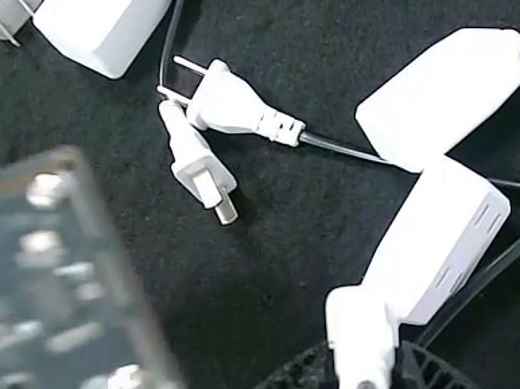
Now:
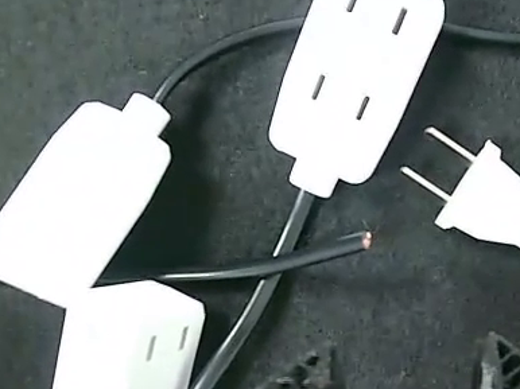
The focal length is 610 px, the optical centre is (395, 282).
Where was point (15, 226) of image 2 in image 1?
[393, 101]
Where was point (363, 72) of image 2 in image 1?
out of view
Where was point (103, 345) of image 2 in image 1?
[449, 200]
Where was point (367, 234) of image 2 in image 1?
out of view
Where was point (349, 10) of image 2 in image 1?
out of view
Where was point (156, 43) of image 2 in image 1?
[517, 4]
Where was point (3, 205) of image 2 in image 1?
[355, 98]
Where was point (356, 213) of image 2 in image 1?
out of view
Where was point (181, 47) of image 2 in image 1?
out of view
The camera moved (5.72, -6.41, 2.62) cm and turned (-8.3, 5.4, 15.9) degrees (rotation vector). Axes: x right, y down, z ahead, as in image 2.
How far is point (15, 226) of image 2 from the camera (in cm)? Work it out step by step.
Match in image 1: (393, 101)
Lens distortion: small
Corrected for the turn = (393, 101) rotated by (8.3, -5.4, -15.9) degrees = (269, 15)
Disparity in x = 269 - 15 = 254 px
Pixels from centre = 269 - 395 = -126 px
Depth = (focal length * move right - pixels from centre * move ahead) / disparity = (610 * 5.72 - (-126) * 2.62) / 254 = (3489.2 - (-330.12)) / 254 = 3819.32 / 254 = 15.0 cm
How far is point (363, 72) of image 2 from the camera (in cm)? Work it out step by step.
Match in image 1: out of view, so can't triangulate
Estimated depth: about 14.6 cm
